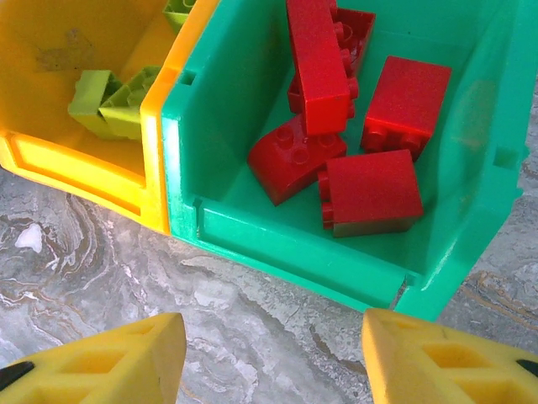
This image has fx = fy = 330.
Input: Which side edge of the image is the orange-yellow bin at (53, 39) not close to, right or left?
A: right
B: left
Output: A
Input: To hold on to the part of the orange-yellow bin at (53, 39) with a single half-width crop, which side should I cut away, left or right?
A: right
B: left
Output: A
